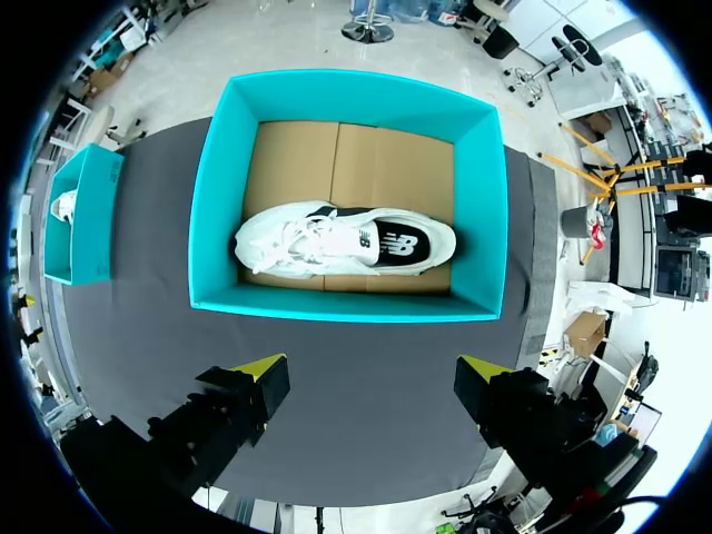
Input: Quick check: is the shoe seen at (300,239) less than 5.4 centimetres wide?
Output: No
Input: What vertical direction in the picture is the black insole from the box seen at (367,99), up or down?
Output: Down
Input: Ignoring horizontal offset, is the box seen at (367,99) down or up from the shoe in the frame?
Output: Up
